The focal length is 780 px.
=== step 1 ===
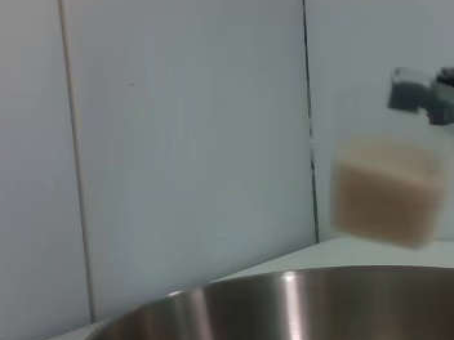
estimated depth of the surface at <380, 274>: 39.4 cm
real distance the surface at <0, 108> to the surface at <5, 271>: 12.7 cm
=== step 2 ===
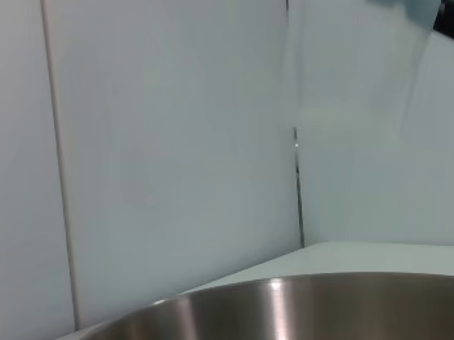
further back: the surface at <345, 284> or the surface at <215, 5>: the surface at <215, 5>
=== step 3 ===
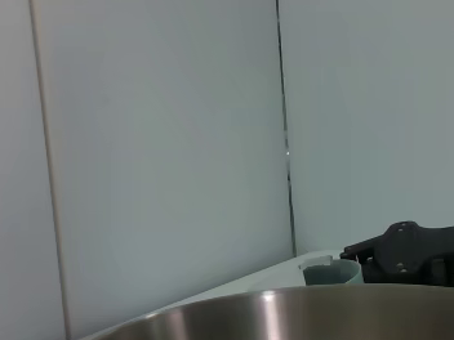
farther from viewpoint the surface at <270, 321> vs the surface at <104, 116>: the surface at <104, 116>
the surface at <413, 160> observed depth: 91.0 cm
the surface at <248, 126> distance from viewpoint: 91.8 cm
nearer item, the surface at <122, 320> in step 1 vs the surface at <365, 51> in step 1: the surface at <122, 320> in step 1
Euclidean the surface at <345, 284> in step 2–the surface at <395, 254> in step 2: 51.2 cm
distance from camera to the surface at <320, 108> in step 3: 97.6 cm
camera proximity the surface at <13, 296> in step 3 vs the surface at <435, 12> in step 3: the surface at <13, 296> in step 3
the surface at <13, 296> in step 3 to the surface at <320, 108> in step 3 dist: 48.5 cm
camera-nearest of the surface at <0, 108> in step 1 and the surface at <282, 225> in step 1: the surface at <0, 108> in step 1
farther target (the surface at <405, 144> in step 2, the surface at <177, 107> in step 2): the surface at <405, 144> in step 2
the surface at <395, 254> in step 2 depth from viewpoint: 88.9 cm
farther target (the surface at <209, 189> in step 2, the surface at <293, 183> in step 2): the surface at <293, 183> in step 2
